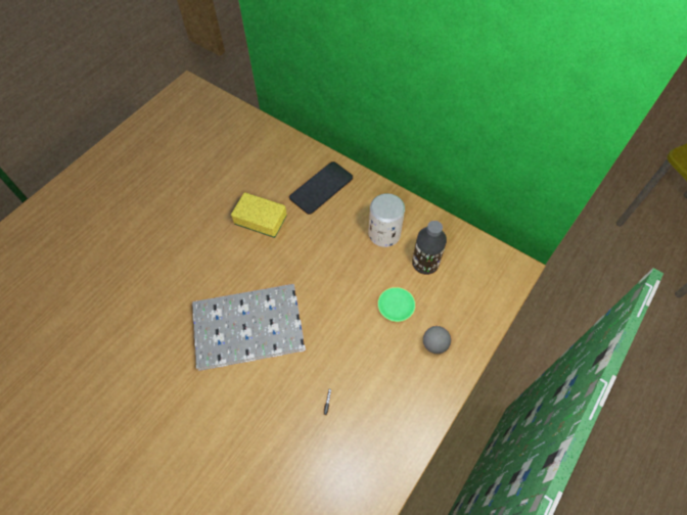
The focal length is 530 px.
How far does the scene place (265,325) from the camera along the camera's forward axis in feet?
3.585

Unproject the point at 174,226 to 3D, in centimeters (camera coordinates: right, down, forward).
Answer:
(-39.4, -7.2, 123.5)

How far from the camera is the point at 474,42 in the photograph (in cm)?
116.8

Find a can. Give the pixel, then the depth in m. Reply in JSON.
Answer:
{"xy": [385, 220], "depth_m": 1.110}

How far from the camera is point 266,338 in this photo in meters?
1.078

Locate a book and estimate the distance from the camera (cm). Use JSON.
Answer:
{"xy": [246, 327], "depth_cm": 109.1}

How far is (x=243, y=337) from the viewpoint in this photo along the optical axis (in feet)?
3.542

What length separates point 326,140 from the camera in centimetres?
180.2

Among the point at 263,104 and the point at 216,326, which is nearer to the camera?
the point at 216,326

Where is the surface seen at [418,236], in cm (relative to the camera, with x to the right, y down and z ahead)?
(15.5, -4.3, 109.2)

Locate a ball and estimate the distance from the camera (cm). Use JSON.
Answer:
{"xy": [437, 339], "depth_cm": 103.5}

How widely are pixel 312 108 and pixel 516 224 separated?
2.426ft

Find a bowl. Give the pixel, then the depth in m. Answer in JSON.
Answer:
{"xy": [397, 303], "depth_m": 1.129}

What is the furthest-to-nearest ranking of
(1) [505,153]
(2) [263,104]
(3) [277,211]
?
(2) [263,104]
(1) [505,153]
(3) [277,211]

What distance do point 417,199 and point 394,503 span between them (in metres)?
0.668

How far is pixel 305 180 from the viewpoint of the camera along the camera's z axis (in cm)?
129.9

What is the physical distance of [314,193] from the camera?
4.163 feet

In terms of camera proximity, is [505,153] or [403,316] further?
[505,153]

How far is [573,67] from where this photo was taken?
3.521 feet

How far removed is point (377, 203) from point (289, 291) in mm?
265

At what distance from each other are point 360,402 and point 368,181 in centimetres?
53.9
